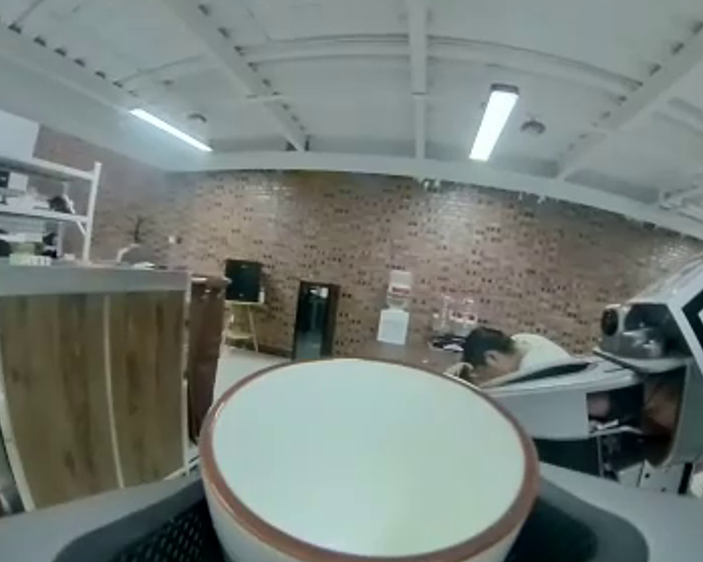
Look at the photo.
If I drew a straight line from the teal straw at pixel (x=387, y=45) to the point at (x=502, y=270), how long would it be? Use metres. not in this picture
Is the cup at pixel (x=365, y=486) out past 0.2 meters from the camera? no
